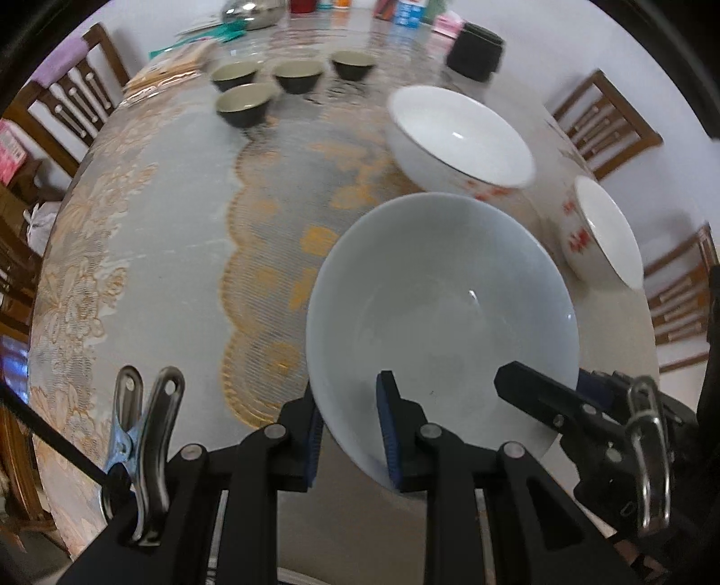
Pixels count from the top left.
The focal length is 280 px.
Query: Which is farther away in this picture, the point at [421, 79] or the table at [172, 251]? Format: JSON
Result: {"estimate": "point at [421, 79]"}
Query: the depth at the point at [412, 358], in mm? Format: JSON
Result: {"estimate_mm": 141}
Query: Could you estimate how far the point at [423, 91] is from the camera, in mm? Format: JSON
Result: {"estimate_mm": 181}
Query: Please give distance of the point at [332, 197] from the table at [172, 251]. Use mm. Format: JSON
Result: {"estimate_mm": 134}
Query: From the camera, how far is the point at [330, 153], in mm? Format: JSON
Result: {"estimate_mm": 221}
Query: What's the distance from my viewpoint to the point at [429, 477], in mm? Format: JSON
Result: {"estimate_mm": 62}
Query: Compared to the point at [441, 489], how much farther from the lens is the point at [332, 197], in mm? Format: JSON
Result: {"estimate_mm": 154}
